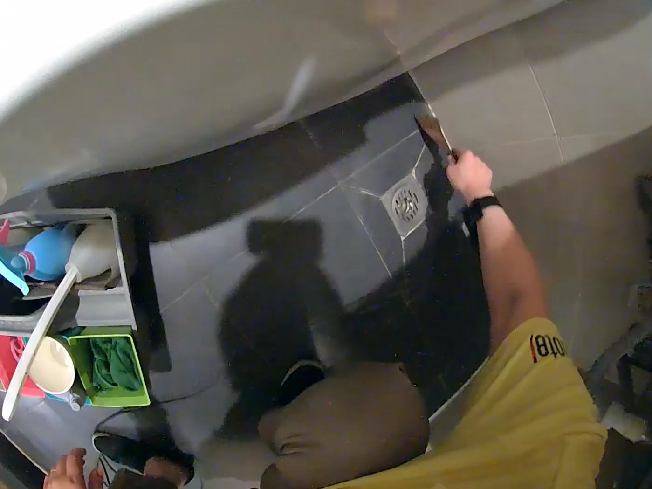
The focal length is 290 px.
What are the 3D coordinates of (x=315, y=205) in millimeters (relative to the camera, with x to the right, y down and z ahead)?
(-18, -68, 498)

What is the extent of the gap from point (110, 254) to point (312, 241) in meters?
0.329

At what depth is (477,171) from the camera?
44.1 cm

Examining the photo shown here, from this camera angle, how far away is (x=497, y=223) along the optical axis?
0.370 m

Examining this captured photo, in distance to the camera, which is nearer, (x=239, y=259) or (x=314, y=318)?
(x=239, y=259)

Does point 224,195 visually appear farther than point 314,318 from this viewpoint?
No

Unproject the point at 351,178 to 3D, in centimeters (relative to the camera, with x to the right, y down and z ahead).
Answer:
(4.9, -12.0, 51.7)

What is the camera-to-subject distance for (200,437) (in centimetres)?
47.0

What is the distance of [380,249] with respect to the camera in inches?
22.03

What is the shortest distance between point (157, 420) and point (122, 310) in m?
0.310

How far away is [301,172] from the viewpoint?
47.7 cm

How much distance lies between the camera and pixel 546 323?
23.5 centimetres

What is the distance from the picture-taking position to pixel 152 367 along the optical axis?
1.331ft

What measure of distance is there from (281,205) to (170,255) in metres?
0.204

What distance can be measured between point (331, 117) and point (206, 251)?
0.320m

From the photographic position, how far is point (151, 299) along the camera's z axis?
1.323ft

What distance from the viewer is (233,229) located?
1.471 ft

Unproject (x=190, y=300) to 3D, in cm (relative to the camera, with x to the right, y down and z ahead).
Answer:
(-22.2, 9.5, 42.9)

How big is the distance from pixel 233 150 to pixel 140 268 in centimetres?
24.7

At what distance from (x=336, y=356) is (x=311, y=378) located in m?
0.068

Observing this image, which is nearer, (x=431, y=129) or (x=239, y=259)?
(x=239, y=259)
